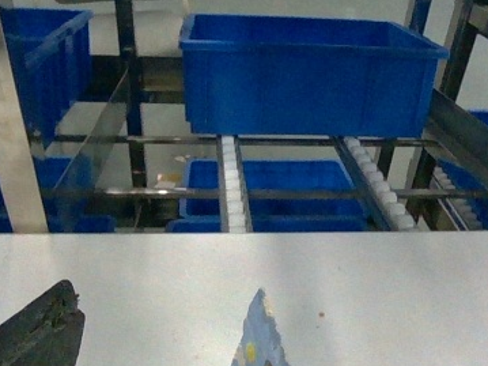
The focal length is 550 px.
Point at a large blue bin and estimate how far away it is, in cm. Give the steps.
Position in the image: (348, 83)
Edges: (184, 74), (433, 78)
Size in the image = sqrt((433 - 184)^2 + (78 - 74)^2) = 249 px
Actual size ≈ 43.4 cm
Depth = focal length * actual size / size in the image = 550 * 43.4 / 249 = 95.9 cm
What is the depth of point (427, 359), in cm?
46.7
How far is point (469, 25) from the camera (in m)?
1.13
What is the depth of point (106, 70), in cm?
118.4
